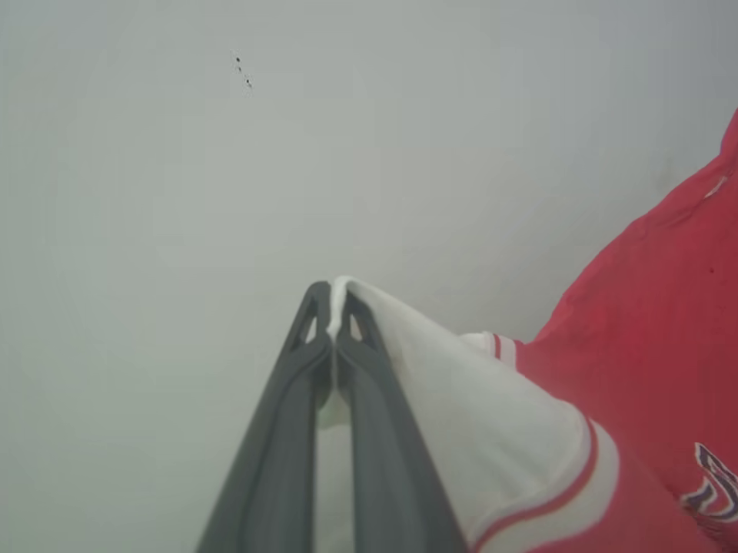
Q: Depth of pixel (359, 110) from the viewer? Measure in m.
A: I'd say 0.472 meters.
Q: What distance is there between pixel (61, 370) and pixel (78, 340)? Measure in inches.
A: Around 1.9 inches.
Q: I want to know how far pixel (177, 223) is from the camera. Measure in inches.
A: About 17.8 inches from the camera.
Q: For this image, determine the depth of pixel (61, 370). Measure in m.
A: Close to 0.457 meters.
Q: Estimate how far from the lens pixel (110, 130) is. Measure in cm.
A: About 40.8 centimeters.
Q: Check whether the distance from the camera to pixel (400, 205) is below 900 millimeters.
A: Yes.
